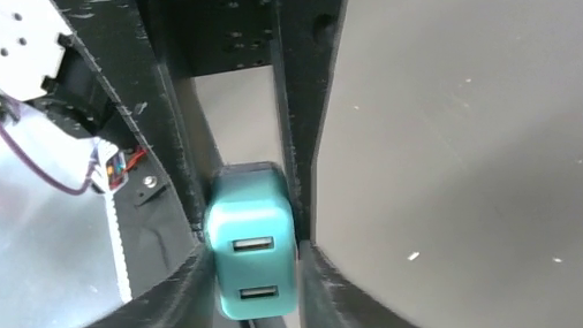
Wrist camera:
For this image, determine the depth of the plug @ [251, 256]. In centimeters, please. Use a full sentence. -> Measured from the camera, the plug @ [251, 256] is 13.8cm away.
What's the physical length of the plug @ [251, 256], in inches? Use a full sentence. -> The longest visible dimension of the plug @ [251, 256] is 2.1in.
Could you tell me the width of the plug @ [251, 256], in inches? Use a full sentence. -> A grasp on the plug @ [251, 256] requires a jaw opening of about 1.0in.
